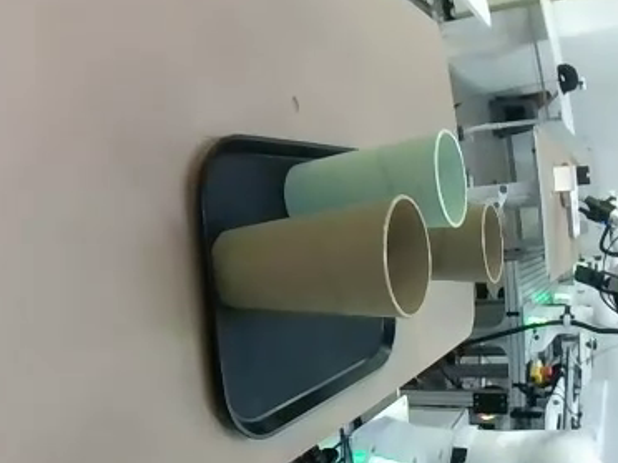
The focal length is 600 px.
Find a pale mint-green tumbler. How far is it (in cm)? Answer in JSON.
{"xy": [422, 170], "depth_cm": 47.8}
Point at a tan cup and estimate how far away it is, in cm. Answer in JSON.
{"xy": [356, 261], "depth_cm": 39.2}
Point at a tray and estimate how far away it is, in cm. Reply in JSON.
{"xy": [278, 362], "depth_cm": 55.5}
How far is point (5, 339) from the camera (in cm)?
33.3
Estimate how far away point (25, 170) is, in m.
0.347
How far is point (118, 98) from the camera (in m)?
0.411
